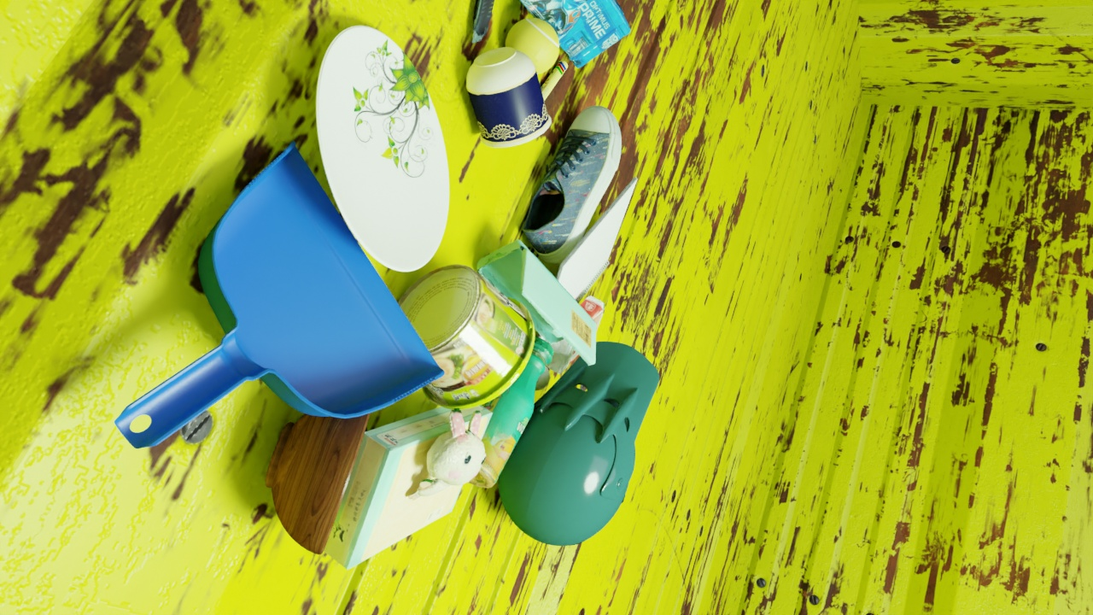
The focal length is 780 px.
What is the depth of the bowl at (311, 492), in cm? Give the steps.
Opposite edges: (363, 415), (317, 554)
Real size ≈ 13.2 cm
Apparent size = √((363 - 317)² + (554 - 415)²) = 146 px
Depth = focal length × real size / apparent size = 780 × 13.2 / 146 = 70.5 cm
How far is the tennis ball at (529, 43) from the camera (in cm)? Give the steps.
Opposite edges: (513, 25), (554, 65)
Real size ≈ 6.9 cm
Apparent size = √((554 - 513)² + (65 - 25)²) = 57 px
Depth = focal length × real size / apparent size = 780 × 6.9 / 57 = 94.4 cm
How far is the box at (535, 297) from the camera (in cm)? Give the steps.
Opposite edges: (487, 254), (596, 361)
Real size ≈ 19.2 cm
Apparent size = √((596 - 487)² + (361 - 254)²) = 153 px
Depth = focal length × real size / apparent size = 780 × 19.2 / 153 = 97.9 cm
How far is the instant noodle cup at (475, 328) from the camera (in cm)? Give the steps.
Opposite edges: (449, 265), (488, 402)
Real size ≈ 15.3 cm
Apparent size = √((488 - 449)² + (402 - 265)²) = 142 px
Depth = focal length × real size / apparent size = 780 × 15.3 / 142 = 84.0 cm
